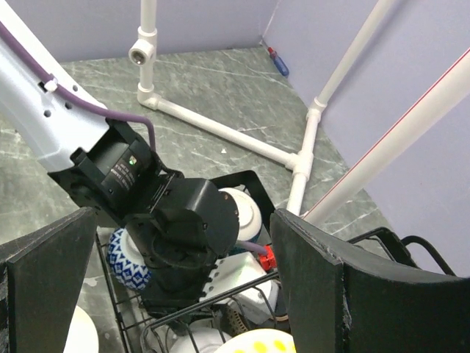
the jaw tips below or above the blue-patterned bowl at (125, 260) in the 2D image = above
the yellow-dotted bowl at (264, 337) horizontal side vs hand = right
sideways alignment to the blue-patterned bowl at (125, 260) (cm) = left 9.1
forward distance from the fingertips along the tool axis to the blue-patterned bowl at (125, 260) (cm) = 11.1
